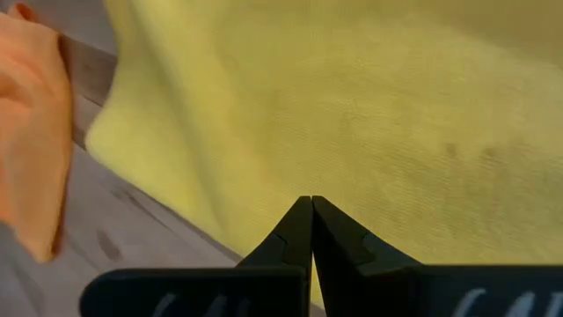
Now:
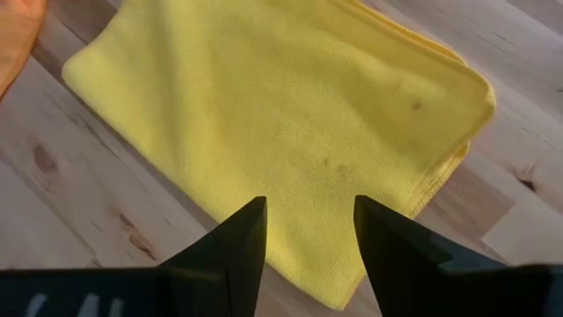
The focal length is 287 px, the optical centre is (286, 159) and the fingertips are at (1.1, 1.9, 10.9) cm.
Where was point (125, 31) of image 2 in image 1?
[130, 80]
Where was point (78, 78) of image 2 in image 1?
[101, 146]
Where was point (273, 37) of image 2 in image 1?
out of view
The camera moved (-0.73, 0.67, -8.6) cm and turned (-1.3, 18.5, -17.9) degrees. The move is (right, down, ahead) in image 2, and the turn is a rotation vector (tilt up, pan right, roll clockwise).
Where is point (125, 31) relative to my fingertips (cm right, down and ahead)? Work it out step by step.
In image 1: (130, 80)
Lens distortion: small
Corrected for the turn = (130, 80) rotated by (1.3, -18.5, 17.9) degrees = (25, -22)
Parallax in x = 25 - 125 = -100 px
Pixels from centre = 25 - 286 = -261 px
Depth = (focal length * move right - pixels from centre * move ahead) / parallax = (287 * (-0.73) - (-261) * (-8.6)) / (-100) = (-209.51 - 2244.6) / (-100) = -2454.11 / (-100) = 24.5 cm
Right of the camera: about -14.0 cm
Down from the camera: about -11.1 cm
From the fingertips = (right, down, depth) - fingertips = (-14.0, -11.1, 24.5) - (1.1, 1.9, 10.9) = (-15.1, -13.0, 13.6) cm
Between the fingers? no
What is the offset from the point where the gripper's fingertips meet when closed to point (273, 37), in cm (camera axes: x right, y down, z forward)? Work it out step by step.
In image 1: out of view, so can't triangulate
Depth by eye: about 22.5 cm
Right of the camera: about -1.1 cm
Down from the camera: about -9.7 cm
From the fingertips = (right, down, depth) - fingertips = (-1.1, -9.7, 22.5) - (1.1, 1.9, 10.9) = (-2.2, -11.6, 11.6) cm
Between the fingers? no
